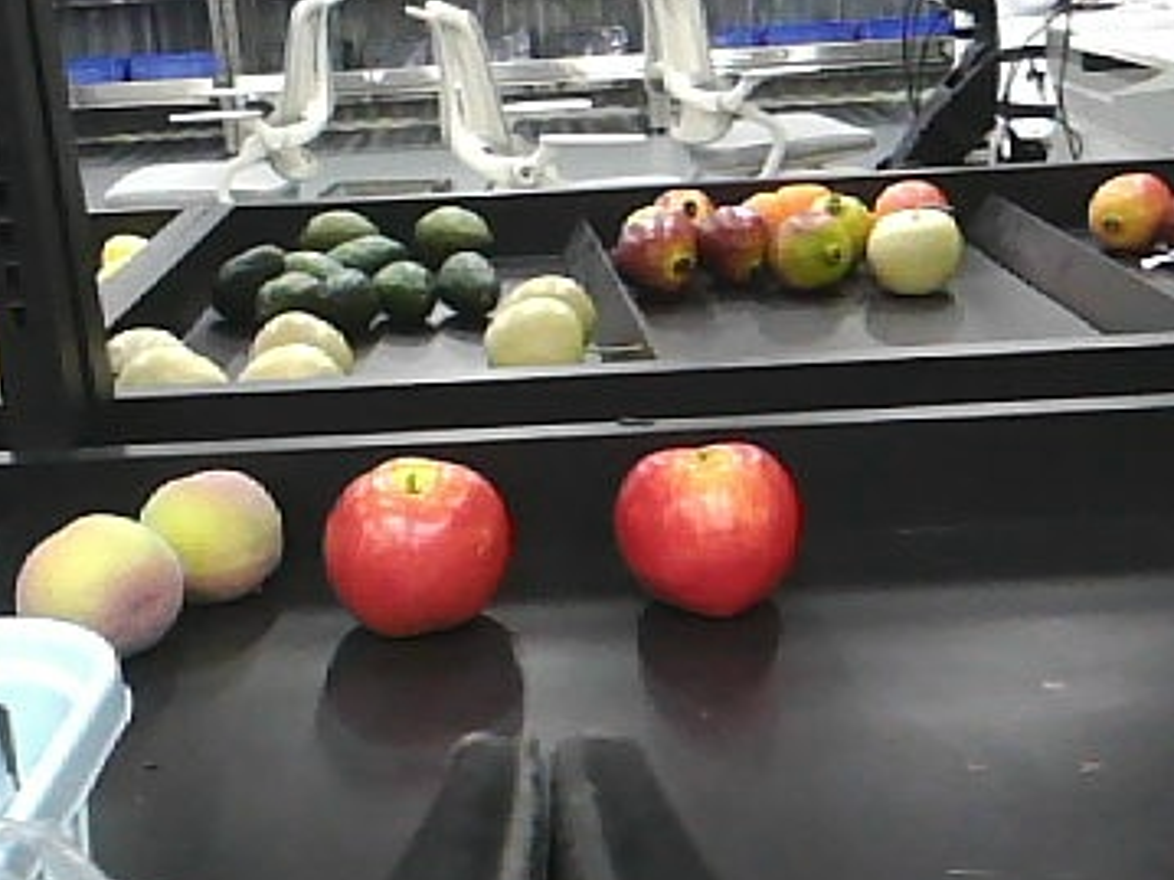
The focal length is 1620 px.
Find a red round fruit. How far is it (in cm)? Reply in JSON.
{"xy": [704, 518], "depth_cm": 82.3}
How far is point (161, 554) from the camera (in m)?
0.833
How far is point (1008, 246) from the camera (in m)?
1.581
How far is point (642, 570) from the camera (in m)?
0.851
